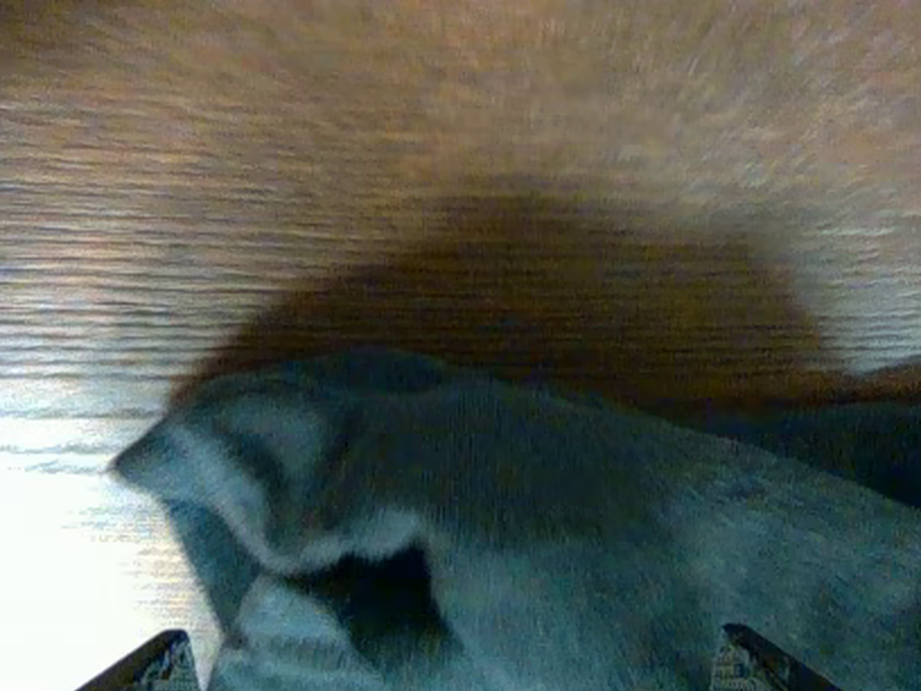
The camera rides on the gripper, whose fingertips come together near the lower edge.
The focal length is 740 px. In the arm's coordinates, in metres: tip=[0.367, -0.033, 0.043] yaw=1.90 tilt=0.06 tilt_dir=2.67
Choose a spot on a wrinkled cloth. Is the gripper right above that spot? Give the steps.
Wrinkled cloth: pixel (486, 545)
Where the gripper would land: (445, 468)
Error right in the image ~ 0.005 m
Error up in the image ~ 0.012 m (measured parallel to the ground, though from here the point appears below the landing spot)
Image right, in the arm's axes = (cos(yaw), sin(yaw)) = (cos(1.90), sin(1.90)) = (-0.323, 0.946)
Image up, in the arm's axes = (-sin(yaw), cos(yaw)) = (-0.946, -0.323)
Move = error right * image right + error up * image up = 0.005 * (-0.323, 0.946) + 0.012 * (-0.946, -0.323) = (-0.013, 0.001) m
Goal = tip + move = (0.367, -0.033) + (-0.013, 0.001) = (0.354, -0.032) m
Length of the move = sqrt((-0.013)**2 + 0.001**2) = 0.013 m
Lined up (within 0.02 m)? 0.013 < 0.02, so yes
